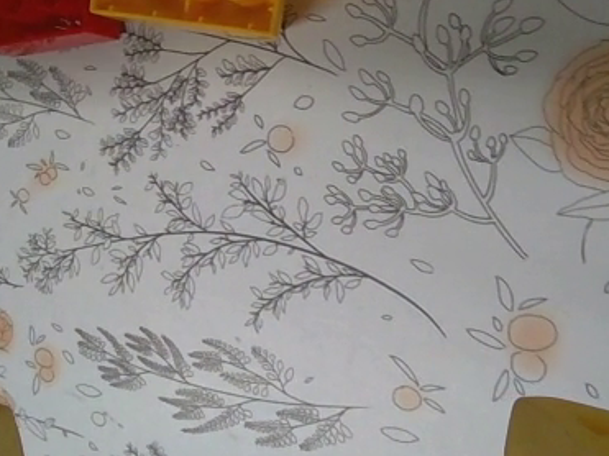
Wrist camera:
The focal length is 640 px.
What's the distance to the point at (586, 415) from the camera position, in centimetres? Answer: About 8.9 cm
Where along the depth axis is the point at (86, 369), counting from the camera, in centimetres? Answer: About 24.2 cm
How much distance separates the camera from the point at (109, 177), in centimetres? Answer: About 22.7 cm
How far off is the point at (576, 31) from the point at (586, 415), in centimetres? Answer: About 12.2 cm
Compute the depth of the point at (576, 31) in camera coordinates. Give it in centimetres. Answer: About 17.5 cm
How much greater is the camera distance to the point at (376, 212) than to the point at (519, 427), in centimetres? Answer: About 10.4 cm
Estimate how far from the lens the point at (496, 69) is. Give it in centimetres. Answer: About 18.2 cm
